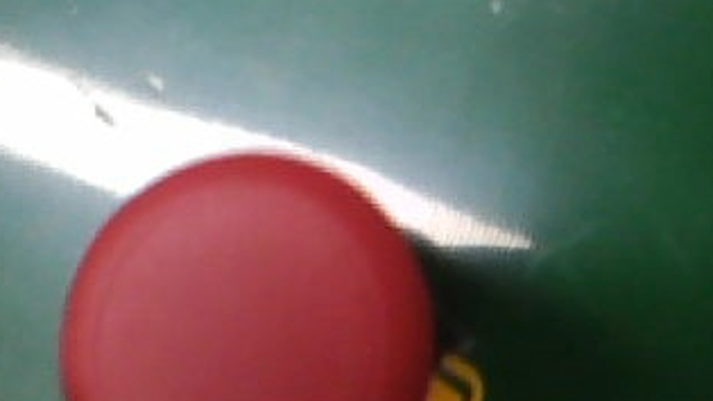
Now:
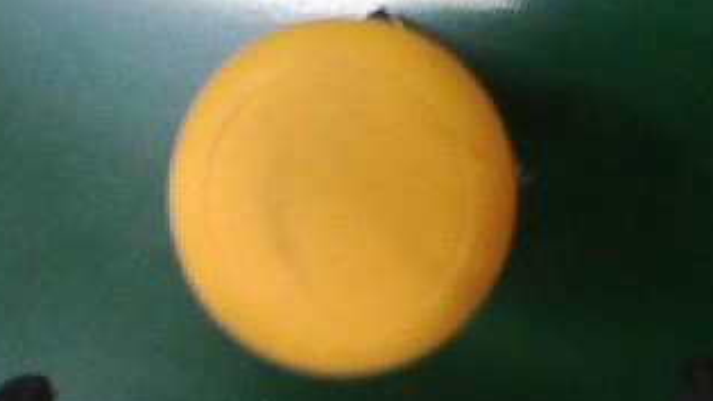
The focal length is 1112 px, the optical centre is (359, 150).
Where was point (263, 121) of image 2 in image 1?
moved
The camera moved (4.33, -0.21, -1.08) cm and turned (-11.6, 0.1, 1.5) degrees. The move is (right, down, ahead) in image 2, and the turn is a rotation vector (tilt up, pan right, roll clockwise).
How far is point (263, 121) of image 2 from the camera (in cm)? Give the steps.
In image 1: it moved, so can't triangulate
Estimated depth ≈ 13.9 cm
